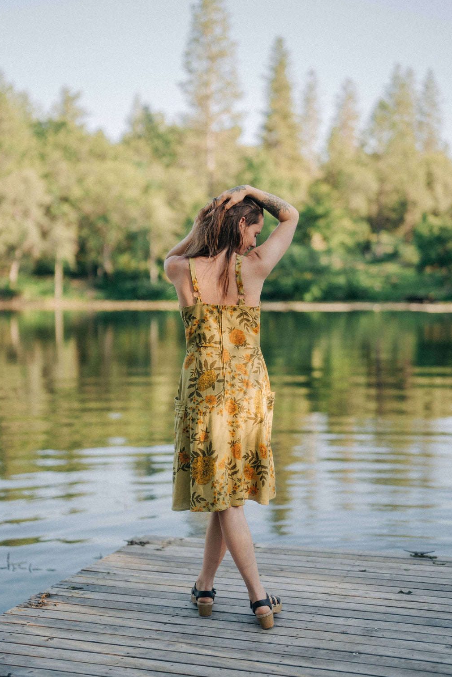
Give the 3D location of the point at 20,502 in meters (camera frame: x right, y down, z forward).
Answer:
(-1.81, 1.45, 6.54)

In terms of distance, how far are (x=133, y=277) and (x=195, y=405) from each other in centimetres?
5814

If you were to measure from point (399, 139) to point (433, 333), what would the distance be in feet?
183

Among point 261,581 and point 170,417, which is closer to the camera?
point 261,581

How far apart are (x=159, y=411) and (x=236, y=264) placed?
8.41 meters

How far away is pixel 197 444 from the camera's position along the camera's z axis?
3.15 m

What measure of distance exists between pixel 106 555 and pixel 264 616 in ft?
6.38

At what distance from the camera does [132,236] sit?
59.2 metres

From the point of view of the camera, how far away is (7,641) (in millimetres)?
3013

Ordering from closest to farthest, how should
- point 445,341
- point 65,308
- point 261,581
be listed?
point 261,581
point 445,341
point 65,308

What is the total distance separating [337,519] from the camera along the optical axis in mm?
6006

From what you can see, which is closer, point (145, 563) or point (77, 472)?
point (145, 563)

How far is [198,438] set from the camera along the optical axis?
3.15 metres

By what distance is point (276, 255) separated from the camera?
3.27m

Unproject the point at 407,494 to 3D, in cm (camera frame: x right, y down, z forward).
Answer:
(167, 143, 680)

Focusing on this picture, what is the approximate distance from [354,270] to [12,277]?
2659 cm

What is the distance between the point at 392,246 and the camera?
2714 inches

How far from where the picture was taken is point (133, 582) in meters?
3.74

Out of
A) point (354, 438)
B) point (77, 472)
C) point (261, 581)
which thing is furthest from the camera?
point (354, 438)

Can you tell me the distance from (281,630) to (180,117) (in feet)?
221

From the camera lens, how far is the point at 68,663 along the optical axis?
282 centimetres

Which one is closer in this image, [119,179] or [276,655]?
[276,655]

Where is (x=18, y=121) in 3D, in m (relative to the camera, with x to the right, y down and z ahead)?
(-20.49, -21.41, 73.44)
